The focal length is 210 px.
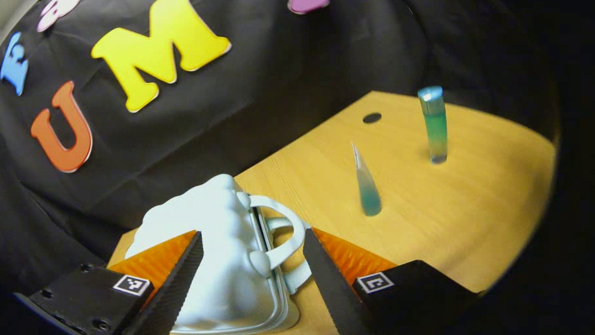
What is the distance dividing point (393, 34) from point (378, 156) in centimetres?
48.0

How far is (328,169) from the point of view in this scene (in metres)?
0.44

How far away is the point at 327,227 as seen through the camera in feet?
1.07

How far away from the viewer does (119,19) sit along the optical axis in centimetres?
26.4

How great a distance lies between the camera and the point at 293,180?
46.6 centimetres

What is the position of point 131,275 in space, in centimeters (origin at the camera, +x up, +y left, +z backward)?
(-6.4, 7.4, -6.4)

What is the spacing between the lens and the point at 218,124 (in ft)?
1.65

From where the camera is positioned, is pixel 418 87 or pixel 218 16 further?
pixel 418 87

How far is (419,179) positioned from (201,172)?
0.54 meters

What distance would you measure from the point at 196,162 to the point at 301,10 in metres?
0.58

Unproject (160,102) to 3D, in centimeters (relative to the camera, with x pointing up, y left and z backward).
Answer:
(18.4, 34.3, -42.0)

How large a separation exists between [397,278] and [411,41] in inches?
29.20

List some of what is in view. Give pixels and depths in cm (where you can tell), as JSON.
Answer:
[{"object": "small white suitcase", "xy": [224, 247]}, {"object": "wooden table", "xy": [465, 221]}, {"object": "teal tube", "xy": [366, 186], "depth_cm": 26.1}, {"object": "green-blue bottle", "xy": [434, 124]}]

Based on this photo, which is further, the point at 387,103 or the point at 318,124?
the point at 318,124

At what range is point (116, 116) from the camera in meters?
0.39

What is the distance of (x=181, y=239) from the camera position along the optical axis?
0.389 ft

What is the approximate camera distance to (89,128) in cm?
37.2
